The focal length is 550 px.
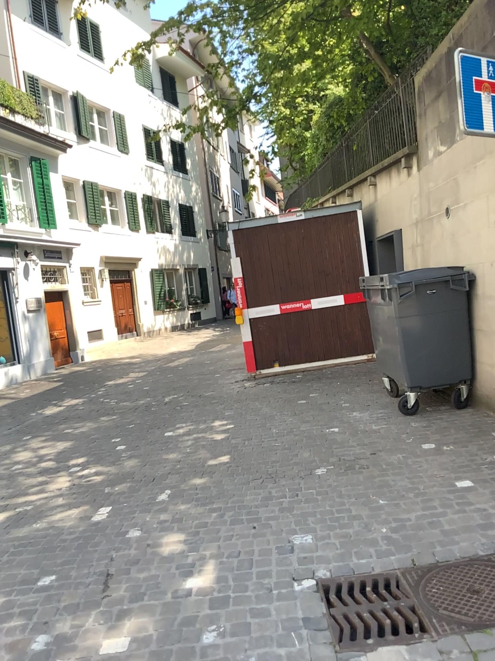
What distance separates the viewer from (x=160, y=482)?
419cm

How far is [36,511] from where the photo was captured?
3.93 m

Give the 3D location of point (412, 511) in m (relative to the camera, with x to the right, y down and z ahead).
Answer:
(0.93, 1.04, 3.13)

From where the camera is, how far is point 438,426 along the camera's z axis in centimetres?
460

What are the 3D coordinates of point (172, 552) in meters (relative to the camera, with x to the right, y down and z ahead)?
(-0.41, 1.22, 3.00)

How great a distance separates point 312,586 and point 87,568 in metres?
1.24

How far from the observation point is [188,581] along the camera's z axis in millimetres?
2684

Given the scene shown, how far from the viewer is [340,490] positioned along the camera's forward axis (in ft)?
11.7

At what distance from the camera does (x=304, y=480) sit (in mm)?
3838

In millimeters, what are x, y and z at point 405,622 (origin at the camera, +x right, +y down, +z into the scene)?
(623, 1169, 2191)

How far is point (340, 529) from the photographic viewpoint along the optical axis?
3.04 m

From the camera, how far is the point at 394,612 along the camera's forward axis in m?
2.27

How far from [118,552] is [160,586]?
51cm

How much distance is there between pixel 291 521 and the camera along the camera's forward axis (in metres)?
3.21

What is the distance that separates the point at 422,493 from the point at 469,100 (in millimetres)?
2606
